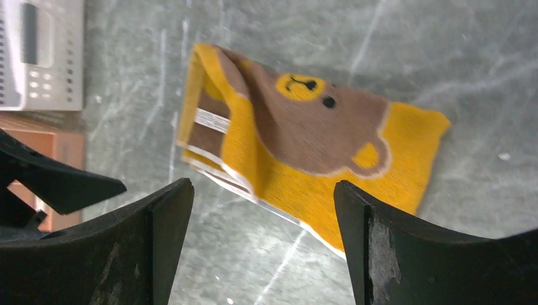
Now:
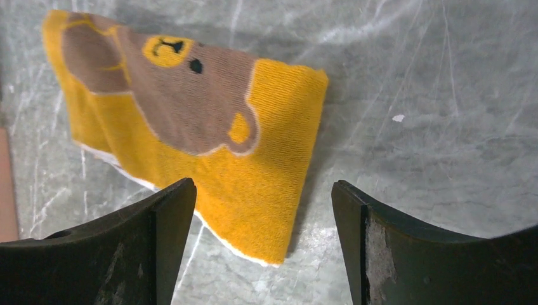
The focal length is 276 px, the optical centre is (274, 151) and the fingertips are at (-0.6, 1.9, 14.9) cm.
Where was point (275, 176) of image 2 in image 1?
[400, 197]
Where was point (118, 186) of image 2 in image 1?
[208, 195]
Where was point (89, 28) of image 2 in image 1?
[227, 59]
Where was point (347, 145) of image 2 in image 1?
[455, 175]
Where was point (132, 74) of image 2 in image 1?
[260, 102]
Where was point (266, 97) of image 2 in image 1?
[399, 132]
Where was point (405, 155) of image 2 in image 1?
[509, 186]
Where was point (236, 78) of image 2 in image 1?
[370, 115]
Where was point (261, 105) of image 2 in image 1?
[393, 139]
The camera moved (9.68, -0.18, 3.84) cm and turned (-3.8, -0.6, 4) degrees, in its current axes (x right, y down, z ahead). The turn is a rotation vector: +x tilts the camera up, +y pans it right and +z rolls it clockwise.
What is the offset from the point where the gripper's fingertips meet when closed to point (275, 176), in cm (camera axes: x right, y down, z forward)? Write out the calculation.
Same point in image 1: (400, 197)
Lens distortion: small
With the camera's turn undone = (400, 197) rotated by (3.8, 0.6, -4) degrees = (405, 170)
Disparity in x = 405 - 275 = 130 px
Pixels from centre = 405 - 274 = 131 px
Depth = (focal length · move right - pixels from centre · move ahead) / disparity = (276 · 9.68 - 131 · 3.84) / 130 = (2671.68 - 503.04) / 130 = 2168.64 / 130 = 16.7 cm
Right of the camera = (x - centre x) · depth / focal length = (275 - 274) · 16.7 / 276 = 0.1 cm
Down from the camera = (y - centre y) · depth / focal length = (176 - 151) · 16.7 / 276 = 1.5 cm
From the fingertips = (right, down, depth) - fingertips = (0.1, 1.5, 16.7) - (-0.6, 1.9, 14.9) = (0.7, -0.4, 1.8) cm
Between the fingers? maybe
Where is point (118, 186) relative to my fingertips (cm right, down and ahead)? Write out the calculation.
Same point in image 1: (208, 195)
Lens distortion: small
With the camera's turn undone = (208, 195) rotated by (3.8, 0.6, -4) degrees = (214, 181)
Disparity in x = 214 - 118 = 96 px
Pixels from centre = 214 - 274 = -60 px
Depth = (focal length · move right - pixels from centre · move ahead) / disparity = (276 · 9.68 - (-60) · 3.84) / 96 = (2671.68 - (-230.4)) / 96 = 2902.08 / 96 = 30.2 cm
Right of the camera = (x - centre x) · depth / focal length = (118 - 274) · 30.2 / 276 = -17.1 cm
Down from the camera = (y - centre y) · depth / focal length = (186 - 151) · 30.2 / 276 = 3.8 cm
From the fingertips = (right, down, depth) - fingertips = (-17.1, 3.8, 30.2) - (-0.6, 1.9, 14.9) = (-16.5, 1.9, 15.3) cm
Between the fingers? no
